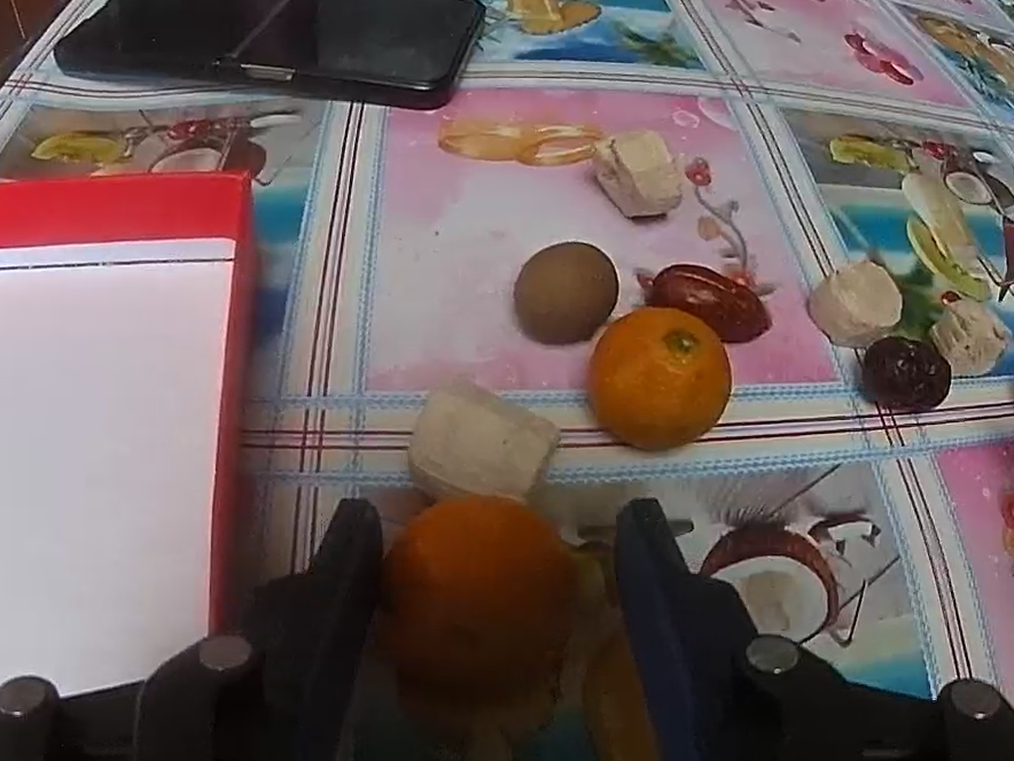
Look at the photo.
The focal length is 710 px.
Seen by the camera, which item is not farther right, the small round orange tangerine located at (662,377) or the black phone located at (330,40)? Format: JSON -> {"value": "the black phone"}
A crop window is centered on the small round orange tangerine located at (662,377). To re-center it on the beige chunk located at (470,444), which way should it slide, left or right? Format: JSON -> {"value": "left"}
In a right-to-left scan of the image, is the black phone located at (330,40) met after or before the midpoint? Format: JSON -> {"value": "after"}
